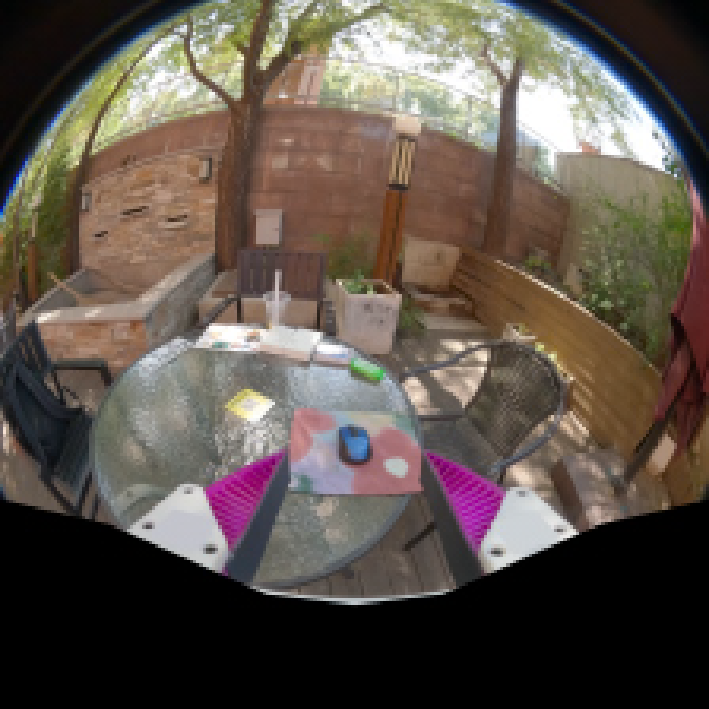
- Estimate depth: the spot at pixel (x=365, y=498). Give it in meters. Roughly is fine. Number only.
= 0.4
- Distance from camera: which is greater, the spot at pixel (x=552, y=267) or the spot at pixel (x=169, y=311)?
= spot at pixel (x=552, y=267)
- What is the Euclidean distance between the spot at pixel (x=169, y=311) and the spot at pixel (x=223, y=188) in meters? Roughly is fine. Number only.
= 1.7
- What distance separates the spot at pixel (x=134, y=419) from the camera in meters? Roughly is fine. Number only.
= 0.5
